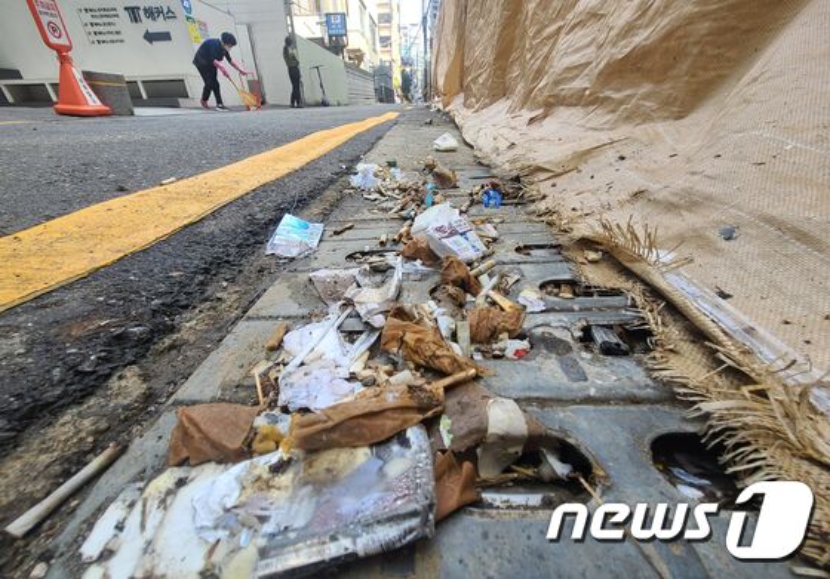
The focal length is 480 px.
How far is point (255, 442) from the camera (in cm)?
50.0
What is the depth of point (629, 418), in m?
0.525
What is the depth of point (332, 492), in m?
0.443
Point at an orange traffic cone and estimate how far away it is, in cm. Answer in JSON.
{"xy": [76, 92], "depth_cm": 428.5}
